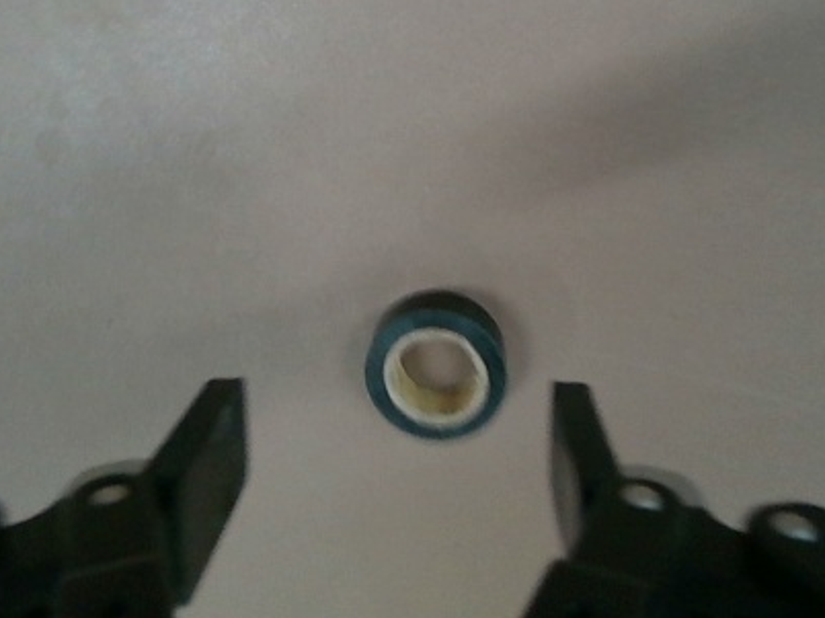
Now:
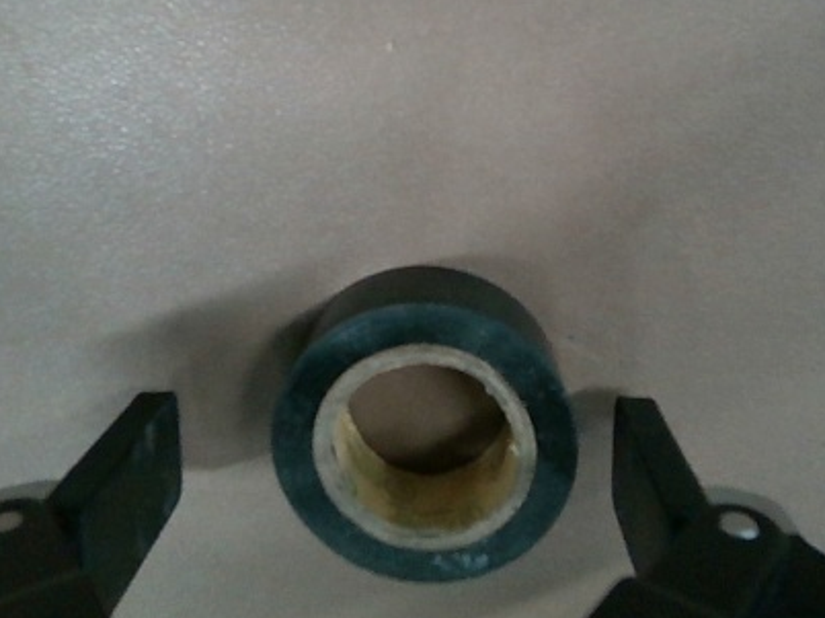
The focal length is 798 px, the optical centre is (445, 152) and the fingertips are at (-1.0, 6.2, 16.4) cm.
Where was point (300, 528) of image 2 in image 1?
[375, 411]
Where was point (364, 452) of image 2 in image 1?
[405, 377]
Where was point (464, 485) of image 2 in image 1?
[453, 395]
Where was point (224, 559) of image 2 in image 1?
[339, 424]
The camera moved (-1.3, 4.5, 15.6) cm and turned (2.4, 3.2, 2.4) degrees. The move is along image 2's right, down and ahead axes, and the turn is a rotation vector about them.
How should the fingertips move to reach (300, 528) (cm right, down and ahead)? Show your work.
Same point in image 1: (375, 411)
Lens distortion: small
Without the rotation = (375, 411) rotated by (-2.4, -3.2, -2.4) degrees = (340, 454)
Shift in y = 454 - 528 = -74 px
Pixels from centre = 454 - 152 = 302 px
Depth = (focal length × move down - pixels from centre × move ahead) / shift = (798 × 4.5 - 302 × 15.6) / (-74) = (3591 - 4711.2) / (-74) = -1120.2 / (-74) = 15.1 cm
Right of the camera = (x - centre x) × depth / focal length = (300 - 445) × 15.1 / 798 = -2.7 cm
Down from the camera = (y - centre y) × depth / focal length = (528 - 152) × 15.1 / 798 = 7.1 cm
From the fingertips = (right, down, depth) - fingertips = (-2.7, 7.1, 15.1) - (-1.0, 6.2, 16.4) = (-1.7, 0.9, -1.3) cm
Would the fingertips close on that exact spot? yes
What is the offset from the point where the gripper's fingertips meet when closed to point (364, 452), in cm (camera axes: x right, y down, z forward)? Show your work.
Same point in image 1: (405, 377)
Lens distortion: small
Without the rotation = (405, 377) rotated by (-2.4, -3.2, -2.4) degrees = (370, 417)
Shift in y = 417 - 452 = -35 px
Pixels from centre = 417 - 152 = 265 px
Depth = (focal length × move down - pixels from centre × move ahead) / shift = (798 × 4.5 - 265 × 15.6) / (-35) = (3591 - 4134) / (-35) = -543 / (-35) = 15.5 cm
Right of the camera = (x - centre x) × depth / focal length = (364 - 445) × 15.5 / 798 = -1.6 cm
Down from the camera = (y - centre y) × depth / focal length = (452 - 152) × 15.5 / 798 = 5.8 cm
From the fingertips = (right, down, depth) - fingertips = (-1.6, 5.8, 15.5) - (-1.0, 6.2, 16.4) = (-0.6, -0.4, -0.9) cm
Would the fingertips close on that exact spot? yes
